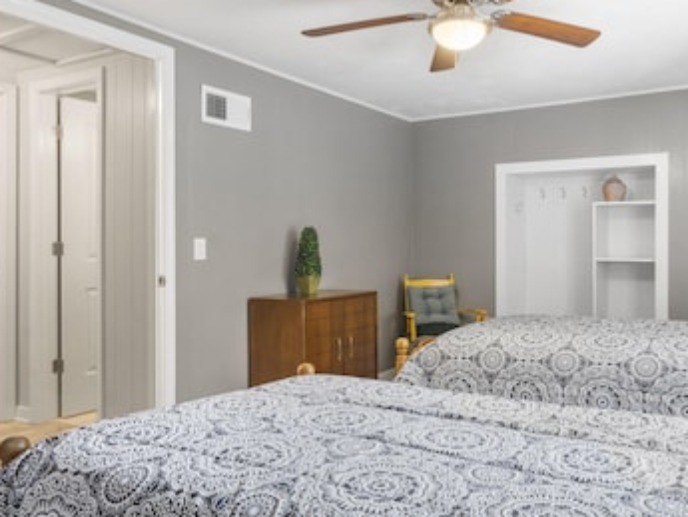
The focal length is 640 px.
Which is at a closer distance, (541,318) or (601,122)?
(541,318)

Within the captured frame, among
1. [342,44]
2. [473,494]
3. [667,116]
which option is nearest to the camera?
[473,494]

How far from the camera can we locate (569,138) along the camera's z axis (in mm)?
4746

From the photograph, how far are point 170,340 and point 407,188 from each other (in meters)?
2.67

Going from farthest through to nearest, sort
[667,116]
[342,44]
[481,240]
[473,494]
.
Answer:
[481,240] → [667,116] → [342,44] → [473,494]

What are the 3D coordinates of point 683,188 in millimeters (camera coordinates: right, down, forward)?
(2442, -501, 4266)

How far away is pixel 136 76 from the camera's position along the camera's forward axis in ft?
12.1

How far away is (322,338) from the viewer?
4.00m

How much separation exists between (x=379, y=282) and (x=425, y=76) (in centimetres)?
175

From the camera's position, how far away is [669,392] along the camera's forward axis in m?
2.62

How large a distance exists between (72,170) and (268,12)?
6.90 feet

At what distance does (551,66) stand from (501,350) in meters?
1.91

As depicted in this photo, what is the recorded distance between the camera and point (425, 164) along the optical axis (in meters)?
5.56

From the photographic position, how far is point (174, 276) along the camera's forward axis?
11.8 feet

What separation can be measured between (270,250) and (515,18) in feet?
7.50

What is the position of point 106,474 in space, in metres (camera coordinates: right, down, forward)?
(-0.46, 0.43, 1.38)

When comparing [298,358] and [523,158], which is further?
[523,158]

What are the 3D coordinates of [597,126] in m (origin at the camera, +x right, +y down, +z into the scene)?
(1.94, -1.01, 4.61)

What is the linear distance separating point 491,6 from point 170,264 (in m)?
2.12

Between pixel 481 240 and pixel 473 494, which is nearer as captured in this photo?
pixel 473 494

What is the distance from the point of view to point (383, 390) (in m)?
2.00

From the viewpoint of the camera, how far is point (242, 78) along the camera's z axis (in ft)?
13.2

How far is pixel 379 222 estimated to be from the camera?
5.20m
